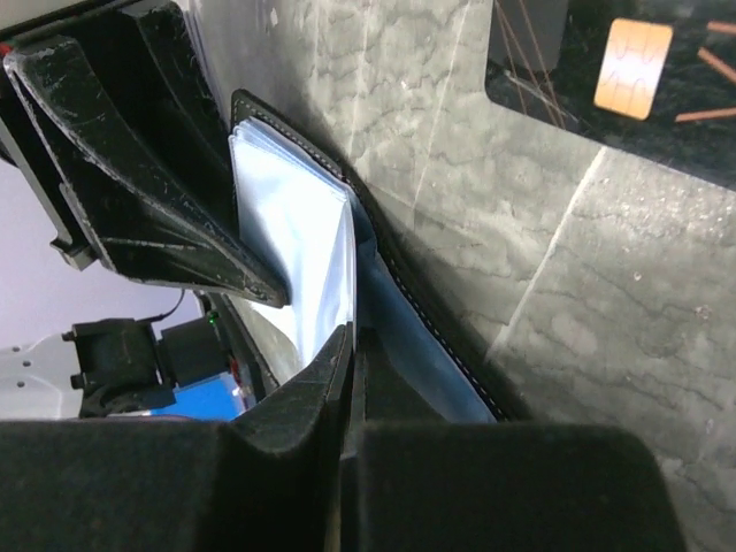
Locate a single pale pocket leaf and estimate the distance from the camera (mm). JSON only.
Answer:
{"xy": [299, 231], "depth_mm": 184}

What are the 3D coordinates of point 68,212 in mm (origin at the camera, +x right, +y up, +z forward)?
(-127, 27, 212)

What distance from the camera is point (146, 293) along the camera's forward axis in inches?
30.11

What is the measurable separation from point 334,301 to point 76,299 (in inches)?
26.69

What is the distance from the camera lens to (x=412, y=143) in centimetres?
12.2

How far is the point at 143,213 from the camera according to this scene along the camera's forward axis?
0.688ft

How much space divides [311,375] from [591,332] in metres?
0.054

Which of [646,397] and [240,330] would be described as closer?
[646,397]

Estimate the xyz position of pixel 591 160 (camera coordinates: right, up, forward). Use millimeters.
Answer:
(35, 18, 77)

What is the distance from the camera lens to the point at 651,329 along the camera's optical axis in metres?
0.076

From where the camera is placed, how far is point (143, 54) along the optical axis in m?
0.194

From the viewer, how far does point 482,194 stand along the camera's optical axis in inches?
4.08

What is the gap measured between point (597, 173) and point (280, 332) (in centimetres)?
27.8

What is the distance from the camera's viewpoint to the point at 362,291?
0.145 m

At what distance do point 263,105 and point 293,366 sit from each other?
0.607 ft

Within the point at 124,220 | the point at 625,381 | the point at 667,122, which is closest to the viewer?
the point at 667,122

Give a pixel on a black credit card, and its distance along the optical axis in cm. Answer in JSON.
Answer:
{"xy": [685, 79], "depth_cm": 5.9}

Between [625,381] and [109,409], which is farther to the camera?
[109,409]

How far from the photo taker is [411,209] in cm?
13.2
